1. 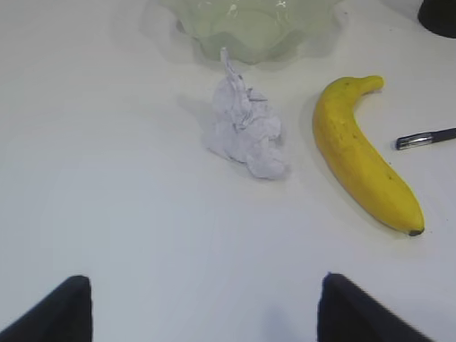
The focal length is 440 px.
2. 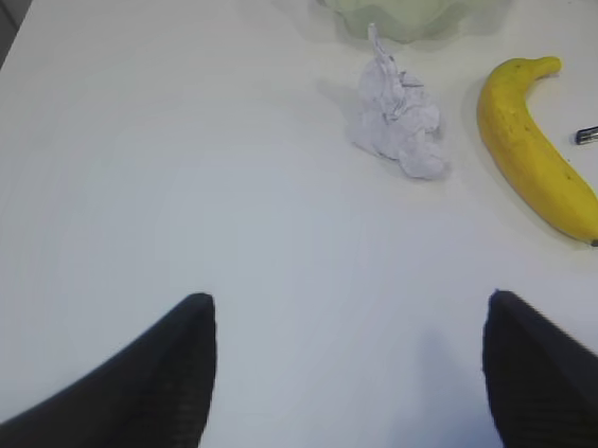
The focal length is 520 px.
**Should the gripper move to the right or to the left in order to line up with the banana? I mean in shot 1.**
right

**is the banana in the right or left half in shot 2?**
right

